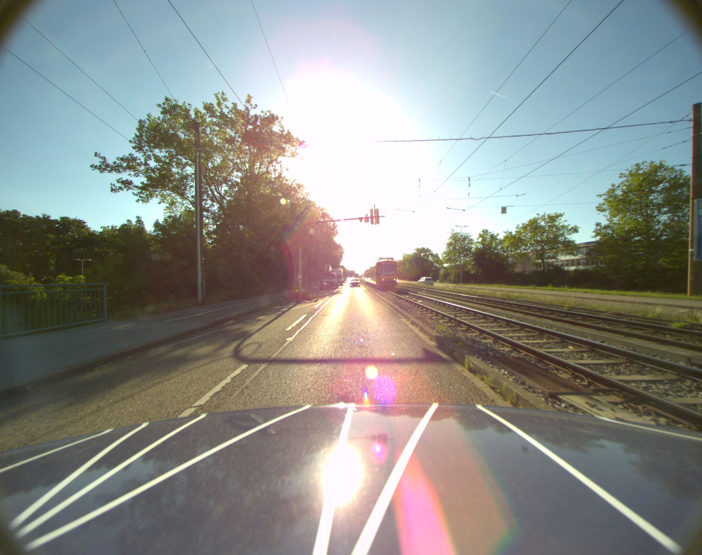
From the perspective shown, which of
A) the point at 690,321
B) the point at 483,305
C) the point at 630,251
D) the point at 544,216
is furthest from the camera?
the point at 544,216

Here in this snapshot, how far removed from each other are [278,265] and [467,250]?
46.5 m

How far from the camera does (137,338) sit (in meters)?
6.84

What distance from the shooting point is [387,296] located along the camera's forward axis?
19004mm

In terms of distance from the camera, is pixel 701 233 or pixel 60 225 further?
pixel 60 225

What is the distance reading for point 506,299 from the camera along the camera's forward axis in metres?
14.4

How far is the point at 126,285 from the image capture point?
14.9 metres

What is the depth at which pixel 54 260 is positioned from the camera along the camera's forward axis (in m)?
41.1

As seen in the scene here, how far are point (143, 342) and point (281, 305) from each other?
9.87m

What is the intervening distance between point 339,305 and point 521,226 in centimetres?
3809

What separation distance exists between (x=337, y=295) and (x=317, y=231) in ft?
84.1

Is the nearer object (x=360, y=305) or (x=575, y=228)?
(x=360, y=305)

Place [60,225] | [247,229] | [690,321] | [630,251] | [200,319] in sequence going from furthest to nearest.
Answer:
[60,225] → [630,251] → [247,229] → [200,319] → [690,321]

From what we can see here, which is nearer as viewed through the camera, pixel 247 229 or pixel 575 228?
pixel 247 229

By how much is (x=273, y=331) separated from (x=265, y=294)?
16.1 meters

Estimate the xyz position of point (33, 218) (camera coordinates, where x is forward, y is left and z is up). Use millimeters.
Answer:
(41162, 53206, 10349)

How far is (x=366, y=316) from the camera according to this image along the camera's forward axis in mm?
10327

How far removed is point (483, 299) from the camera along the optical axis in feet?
49.6

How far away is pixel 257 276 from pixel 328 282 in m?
16.6

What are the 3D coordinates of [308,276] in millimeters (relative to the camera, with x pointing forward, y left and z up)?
(52100, 9358, 772)

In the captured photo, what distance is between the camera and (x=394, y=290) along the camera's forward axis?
28637 mm

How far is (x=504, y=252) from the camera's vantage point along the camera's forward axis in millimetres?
47911

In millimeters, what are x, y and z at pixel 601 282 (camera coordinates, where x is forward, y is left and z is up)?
(30591, -30936, -241)
